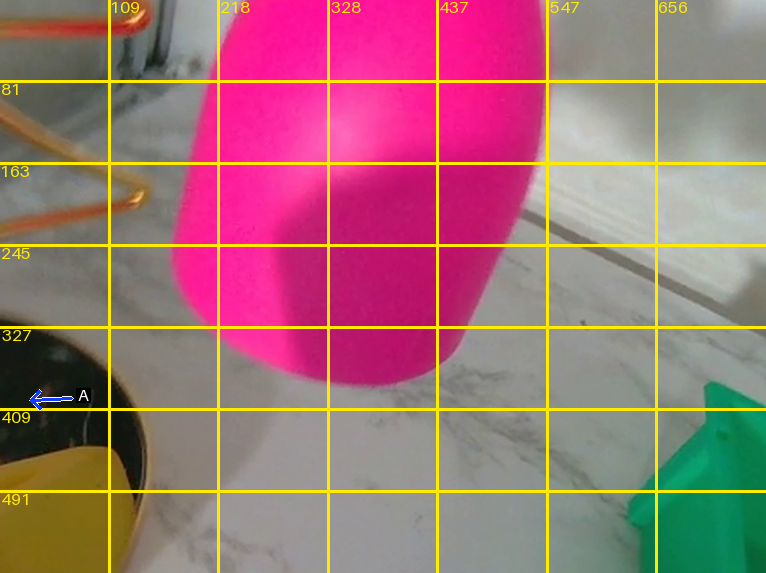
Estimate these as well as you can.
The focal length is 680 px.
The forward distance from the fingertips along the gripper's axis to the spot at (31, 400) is 12.8 cm.
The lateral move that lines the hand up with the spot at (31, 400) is 16.7 cm to the left.
